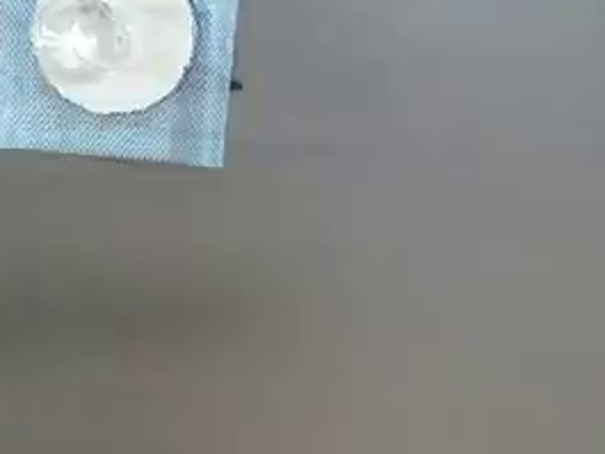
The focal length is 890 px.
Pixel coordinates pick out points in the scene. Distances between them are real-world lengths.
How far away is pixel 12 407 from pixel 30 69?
0.910ft

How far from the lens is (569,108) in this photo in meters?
0.590

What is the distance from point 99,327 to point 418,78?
27.6 cm

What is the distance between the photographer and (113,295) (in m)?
0.608

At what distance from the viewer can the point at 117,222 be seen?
59.9 cm

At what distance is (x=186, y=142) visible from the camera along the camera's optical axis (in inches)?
18.25

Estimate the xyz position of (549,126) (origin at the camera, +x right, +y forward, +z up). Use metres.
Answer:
(0.163, 0.592, 0.067)

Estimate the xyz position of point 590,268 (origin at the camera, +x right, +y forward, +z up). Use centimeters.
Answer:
(19.5, 61.0, -2.8)

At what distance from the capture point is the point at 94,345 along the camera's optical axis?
0.614 metres

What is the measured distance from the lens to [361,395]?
2.048 feet

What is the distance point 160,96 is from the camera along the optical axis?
0.456 meters

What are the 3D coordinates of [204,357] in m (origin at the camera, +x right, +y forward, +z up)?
(-0.069, 0.617, -0.090)

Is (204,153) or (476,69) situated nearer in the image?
(204,153)

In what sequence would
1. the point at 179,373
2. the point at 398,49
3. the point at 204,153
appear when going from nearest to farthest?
the point at 204,153, the point at 398,49, the point at 179,373

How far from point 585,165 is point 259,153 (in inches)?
8.59

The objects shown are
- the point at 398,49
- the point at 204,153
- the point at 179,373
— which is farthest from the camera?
the point at 179,373

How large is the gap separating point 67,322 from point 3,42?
0.229 meters

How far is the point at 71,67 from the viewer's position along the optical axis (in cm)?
44.9

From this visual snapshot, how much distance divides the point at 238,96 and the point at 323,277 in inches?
5.32

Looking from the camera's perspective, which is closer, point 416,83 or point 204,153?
point 204,153

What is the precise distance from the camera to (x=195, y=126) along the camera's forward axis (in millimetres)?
463

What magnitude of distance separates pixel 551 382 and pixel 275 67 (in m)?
0.290
